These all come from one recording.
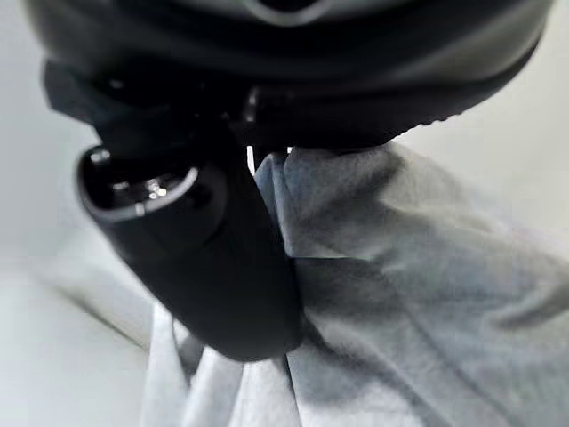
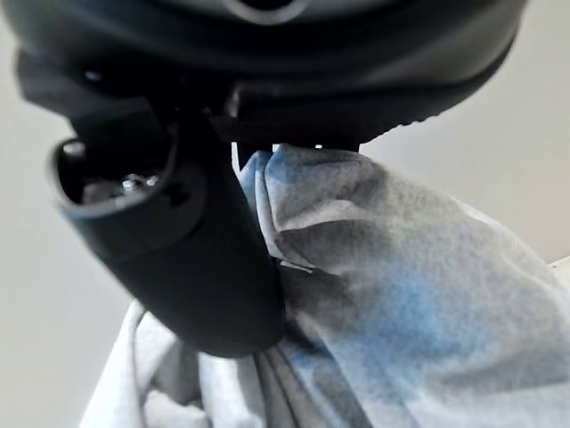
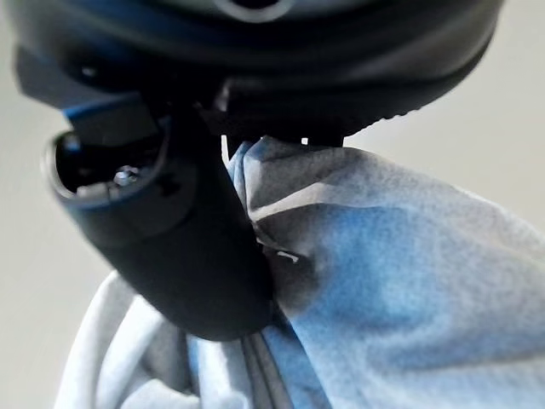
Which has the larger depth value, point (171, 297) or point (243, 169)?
point (243, 169)
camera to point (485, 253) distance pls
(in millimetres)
around 71 millimeters
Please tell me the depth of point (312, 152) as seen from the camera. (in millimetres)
around 92 millimeters
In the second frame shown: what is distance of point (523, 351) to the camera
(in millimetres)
around 67 millimeters
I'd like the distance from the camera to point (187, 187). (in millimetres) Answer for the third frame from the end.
around 50 millimeters
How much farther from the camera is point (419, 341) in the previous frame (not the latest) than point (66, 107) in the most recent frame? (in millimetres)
22 millimeters
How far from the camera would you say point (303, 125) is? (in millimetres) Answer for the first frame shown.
around 61 millimeters
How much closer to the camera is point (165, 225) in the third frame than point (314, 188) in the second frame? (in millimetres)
28 millimeters
